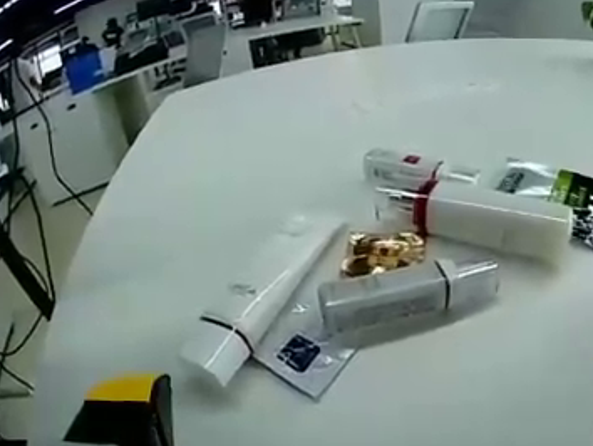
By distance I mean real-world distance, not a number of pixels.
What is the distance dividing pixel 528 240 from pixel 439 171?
114mm

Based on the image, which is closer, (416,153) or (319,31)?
(416,153)

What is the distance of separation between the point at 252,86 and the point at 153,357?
76.5 cm

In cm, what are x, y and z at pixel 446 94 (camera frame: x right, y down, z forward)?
(26.3, -23.5, 56.9)

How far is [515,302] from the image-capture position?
209 mm

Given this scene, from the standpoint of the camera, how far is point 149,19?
4322 millimetres

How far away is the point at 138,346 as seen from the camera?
0.260m

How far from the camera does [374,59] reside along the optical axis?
897 millimetres

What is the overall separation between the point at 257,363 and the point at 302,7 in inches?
146.93

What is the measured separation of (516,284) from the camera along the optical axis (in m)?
0.222

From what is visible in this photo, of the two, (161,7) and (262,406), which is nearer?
(262,406)

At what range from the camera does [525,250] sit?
23.3 cm

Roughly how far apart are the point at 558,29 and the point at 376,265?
3007 millimetres

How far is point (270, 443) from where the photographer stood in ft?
0.588

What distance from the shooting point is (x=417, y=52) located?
90.3 cm

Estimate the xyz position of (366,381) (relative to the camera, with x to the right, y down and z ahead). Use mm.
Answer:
(38, 97, 198)

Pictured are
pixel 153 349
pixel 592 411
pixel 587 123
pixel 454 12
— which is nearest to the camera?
pixel 592 411

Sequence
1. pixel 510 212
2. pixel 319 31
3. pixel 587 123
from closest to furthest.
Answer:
1. pixel 510 212
2. pixel 587 123
3. pixel 319 31

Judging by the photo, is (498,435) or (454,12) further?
(454,12)

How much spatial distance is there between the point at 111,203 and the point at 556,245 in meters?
0.552

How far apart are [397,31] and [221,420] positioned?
299.5 cm

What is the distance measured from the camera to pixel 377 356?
8.28 inches

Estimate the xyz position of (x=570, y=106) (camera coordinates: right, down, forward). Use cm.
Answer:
(47.2, -21.1, 46.1)
